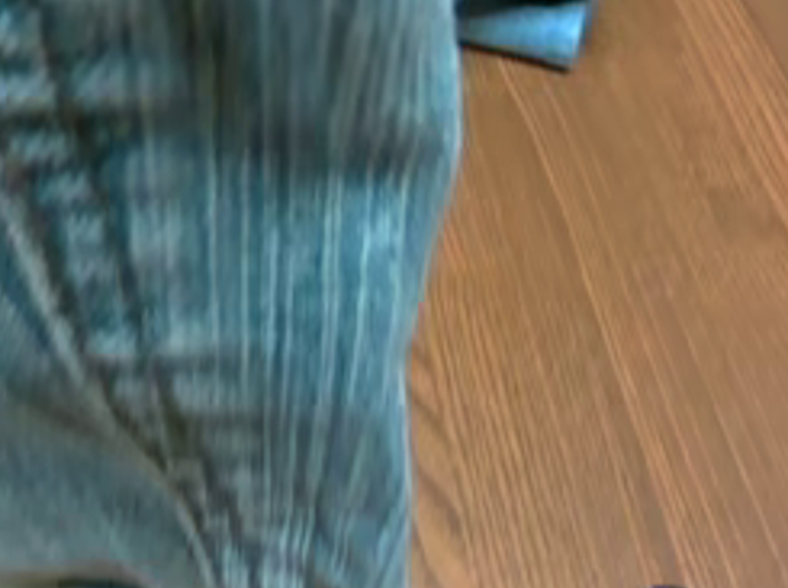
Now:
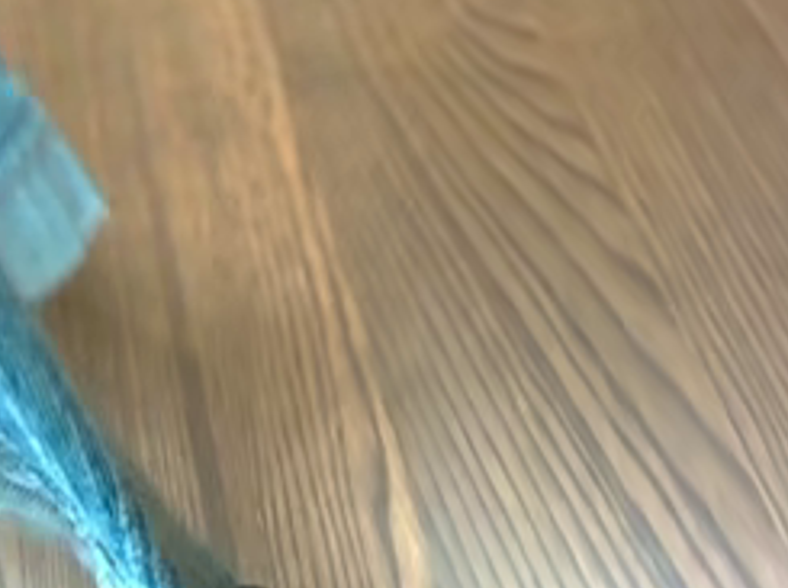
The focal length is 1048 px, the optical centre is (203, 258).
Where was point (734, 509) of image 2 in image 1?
out of view
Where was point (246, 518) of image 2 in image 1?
out of view
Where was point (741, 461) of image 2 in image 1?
out of view
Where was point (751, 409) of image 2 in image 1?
out of view
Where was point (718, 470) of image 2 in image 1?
out of view
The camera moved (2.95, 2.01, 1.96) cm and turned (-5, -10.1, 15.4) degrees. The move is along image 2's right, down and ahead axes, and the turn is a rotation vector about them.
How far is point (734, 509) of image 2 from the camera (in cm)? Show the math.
Same point in image 1: out of view, so can't triangulate
Depth by eye ≈ 37.2 cm
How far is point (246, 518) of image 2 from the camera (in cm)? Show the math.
Same point in image 1: out of view, so can't triangulate
Depth by eye ≈ 41.9 cm
